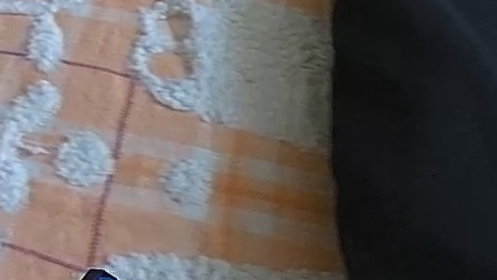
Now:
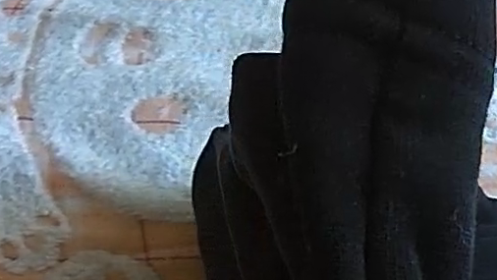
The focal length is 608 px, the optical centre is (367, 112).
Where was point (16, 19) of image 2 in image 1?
out of view
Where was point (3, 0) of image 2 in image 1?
out of view
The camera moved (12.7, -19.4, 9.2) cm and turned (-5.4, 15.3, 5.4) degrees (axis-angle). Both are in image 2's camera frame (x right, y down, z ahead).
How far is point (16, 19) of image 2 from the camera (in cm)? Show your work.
In image 1: out of view, so can't triangulate
Depth ~ 29.3 cm
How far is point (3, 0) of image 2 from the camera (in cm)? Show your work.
In image 1: out of view, so can't triangulate
Depth ~ 29.7 cm
